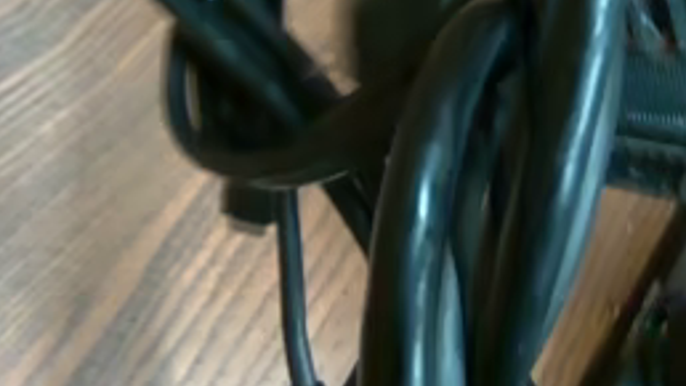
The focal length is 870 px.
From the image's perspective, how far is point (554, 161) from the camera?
0.075 meters

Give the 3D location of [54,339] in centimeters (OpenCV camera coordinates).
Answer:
(-9.8, 4.9, 32.1)

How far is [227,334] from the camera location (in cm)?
34.9

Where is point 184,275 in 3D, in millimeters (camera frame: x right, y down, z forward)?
(-58, 30, 344)

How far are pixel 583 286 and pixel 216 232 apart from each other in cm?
17.9

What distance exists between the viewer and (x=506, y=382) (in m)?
0.079

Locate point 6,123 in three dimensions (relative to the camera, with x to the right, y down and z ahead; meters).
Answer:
(-0.117, -0.025, 0.323)

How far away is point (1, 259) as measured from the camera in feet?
1.039

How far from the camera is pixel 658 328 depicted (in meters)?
0.394

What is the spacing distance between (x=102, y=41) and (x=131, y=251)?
0.264ft

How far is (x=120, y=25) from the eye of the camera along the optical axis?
1.131 ft

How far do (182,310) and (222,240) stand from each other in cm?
3.0

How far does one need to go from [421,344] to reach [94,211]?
0.275 metres

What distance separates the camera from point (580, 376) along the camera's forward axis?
0.407 metres

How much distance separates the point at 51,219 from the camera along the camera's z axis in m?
0.326

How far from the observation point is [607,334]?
1.367 ft
